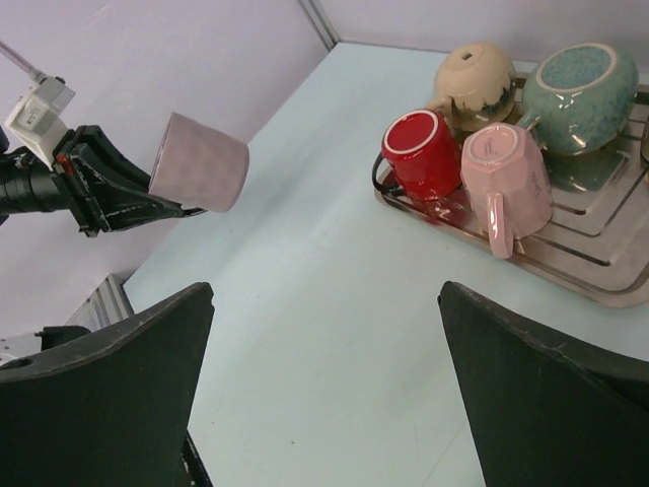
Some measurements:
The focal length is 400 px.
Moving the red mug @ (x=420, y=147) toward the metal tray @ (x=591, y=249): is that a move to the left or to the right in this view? right
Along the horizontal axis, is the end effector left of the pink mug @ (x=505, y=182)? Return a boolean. true
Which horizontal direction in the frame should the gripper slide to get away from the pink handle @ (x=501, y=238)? left
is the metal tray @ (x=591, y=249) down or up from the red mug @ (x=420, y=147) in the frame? down
